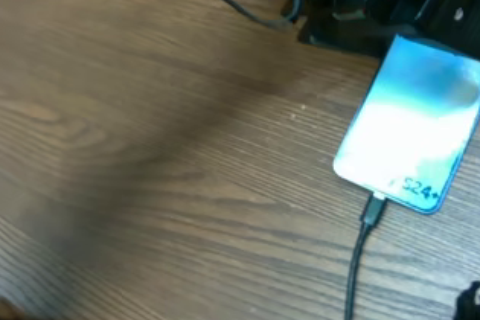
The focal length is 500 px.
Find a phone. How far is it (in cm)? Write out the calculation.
Position in the image: (413, 125)
Edges: (365, 99), (467, 144)
Span in the image = √((467 - 365)² + (144 - 99)²) = 111 px
Physical span ≈ 7.6 cm
Distance from the camera = focal length · physical span / span in the image = 500 · 7.6 / 111 = 34.2 cm
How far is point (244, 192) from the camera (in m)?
0.40
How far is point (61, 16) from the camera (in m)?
0.56
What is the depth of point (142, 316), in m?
0.41
